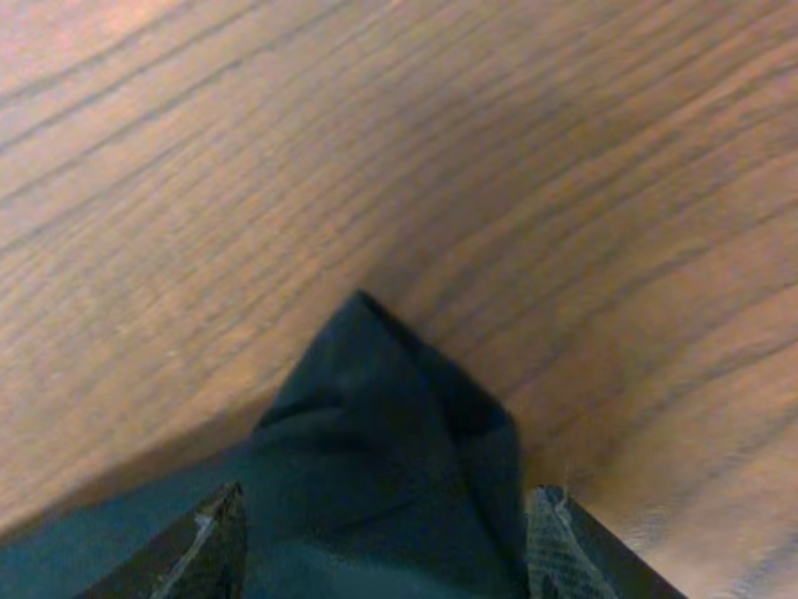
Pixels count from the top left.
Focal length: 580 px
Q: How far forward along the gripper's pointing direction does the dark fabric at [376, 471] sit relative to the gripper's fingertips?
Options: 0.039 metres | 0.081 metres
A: 0.039 metres
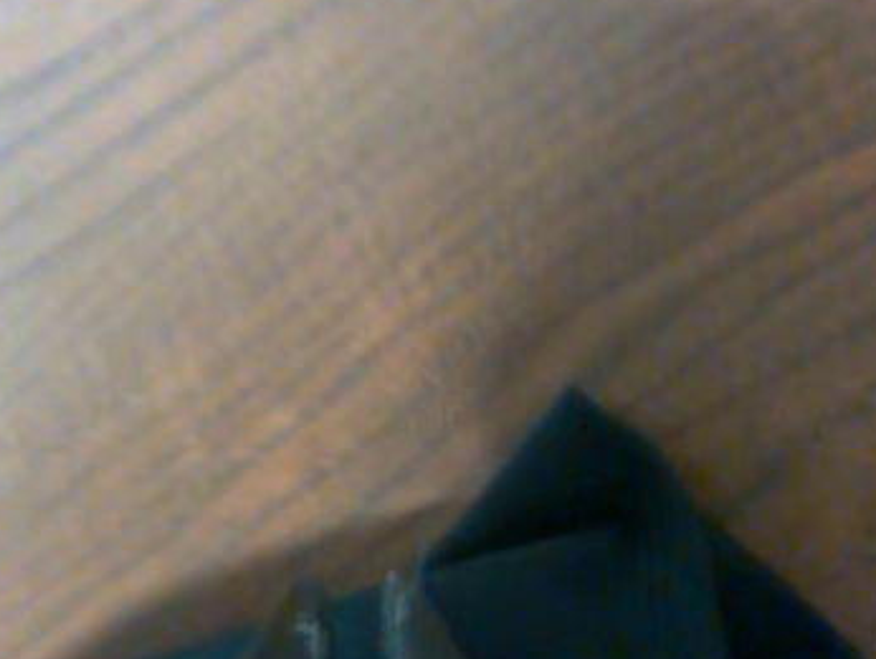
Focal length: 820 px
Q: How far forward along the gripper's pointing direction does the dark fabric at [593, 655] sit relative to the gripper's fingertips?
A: 0.015 metres
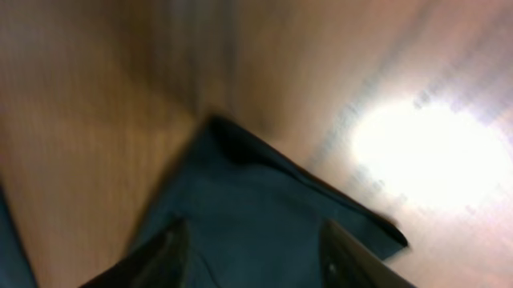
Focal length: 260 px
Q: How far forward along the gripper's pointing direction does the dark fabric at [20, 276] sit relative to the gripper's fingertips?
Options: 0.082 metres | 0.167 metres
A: 0.082 metres
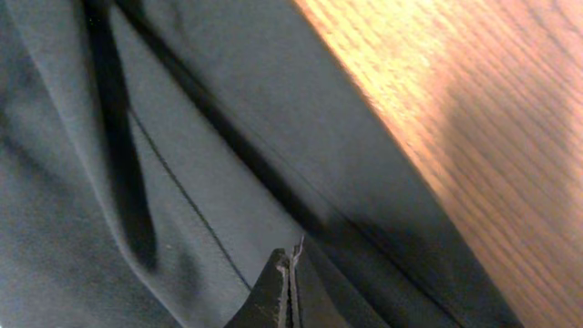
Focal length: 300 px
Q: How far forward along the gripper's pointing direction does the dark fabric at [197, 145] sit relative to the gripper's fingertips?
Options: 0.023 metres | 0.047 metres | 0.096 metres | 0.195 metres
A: 0.047 metres
